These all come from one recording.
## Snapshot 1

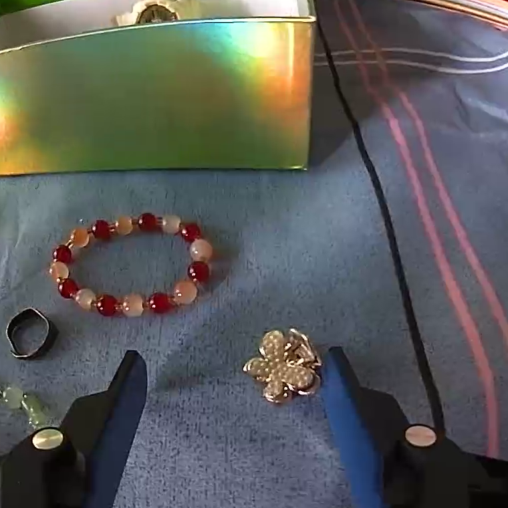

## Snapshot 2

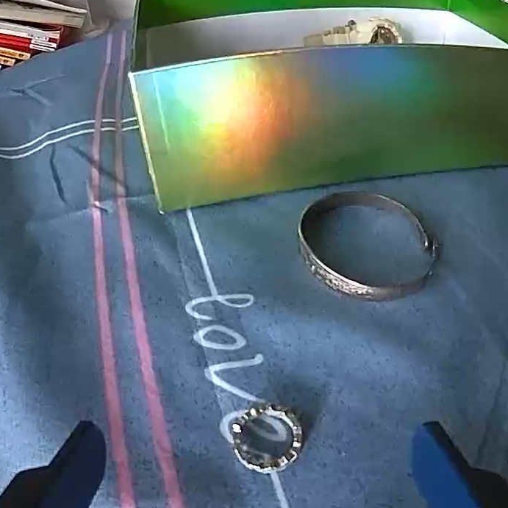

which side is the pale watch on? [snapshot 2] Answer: right
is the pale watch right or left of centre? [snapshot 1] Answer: left
